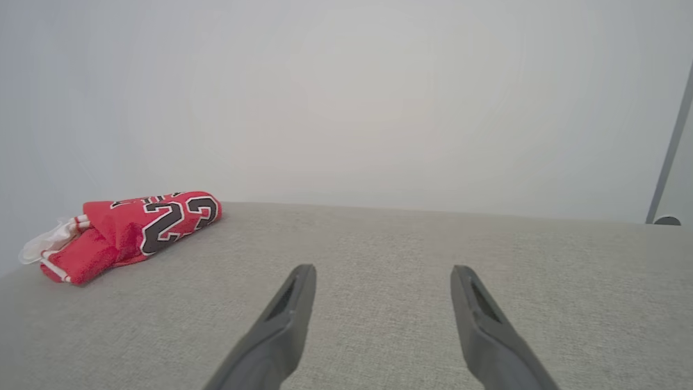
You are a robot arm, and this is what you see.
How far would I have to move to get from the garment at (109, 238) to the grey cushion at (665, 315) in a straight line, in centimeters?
The distance is about 54.2 cm.

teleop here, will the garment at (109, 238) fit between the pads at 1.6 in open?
No.

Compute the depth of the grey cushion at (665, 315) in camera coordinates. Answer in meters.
Maybe 0.253 m.

